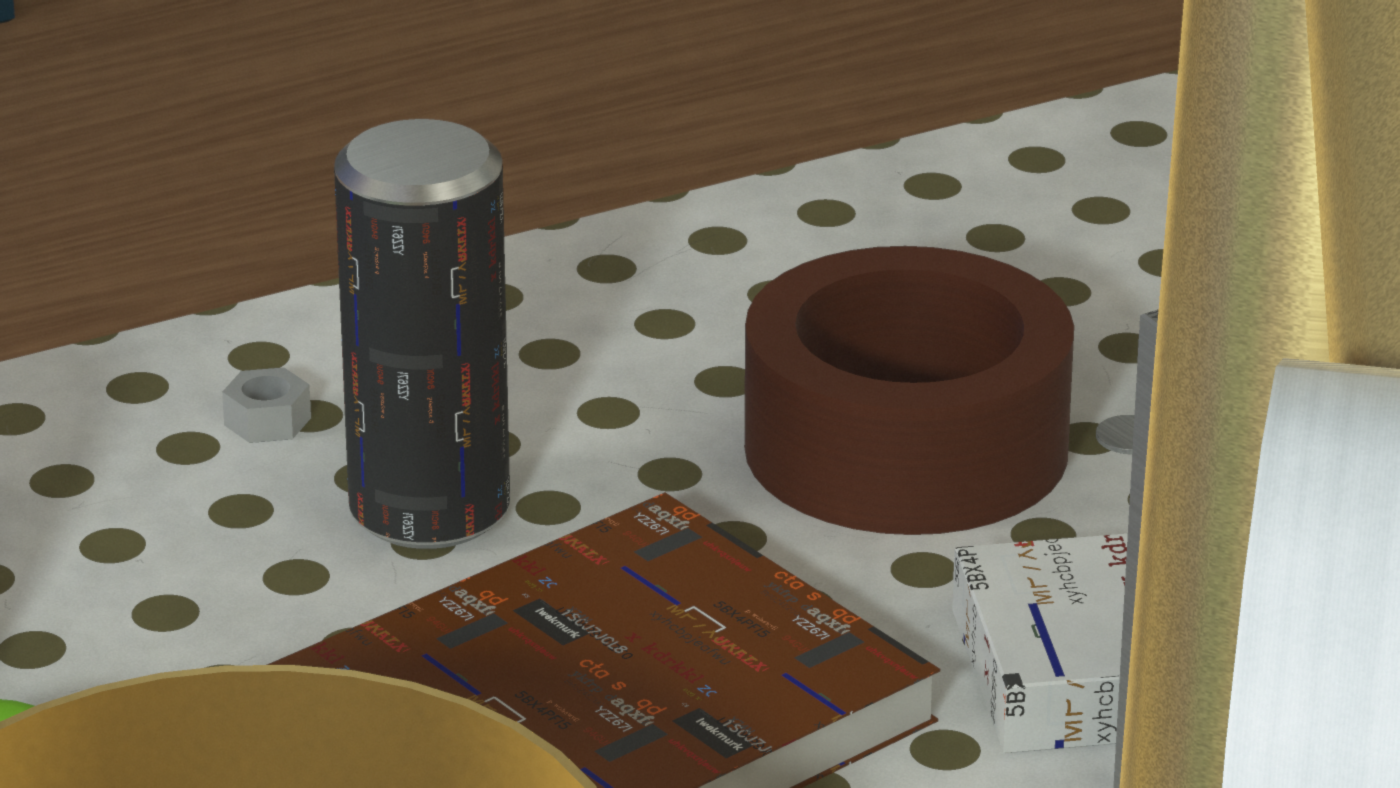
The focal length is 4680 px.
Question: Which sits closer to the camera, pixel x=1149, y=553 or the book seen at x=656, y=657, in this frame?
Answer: Pixel x=1149, y=553.

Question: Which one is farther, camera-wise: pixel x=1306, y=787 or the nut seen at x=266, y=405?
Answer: The nut seen at x=266, y=405.

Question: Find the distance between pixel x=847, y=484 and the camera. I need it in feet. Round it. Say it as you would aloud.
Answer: Five feet.

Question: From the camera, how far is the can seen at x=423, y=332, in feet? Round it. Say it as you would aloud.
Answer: Five feet.

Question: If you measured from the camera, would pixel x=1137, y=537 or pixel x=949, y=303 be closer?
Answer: Pixel x=1137, y=537.

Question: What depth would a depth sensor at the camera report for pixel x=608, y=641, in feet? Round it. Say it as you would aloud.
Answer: Five feet.

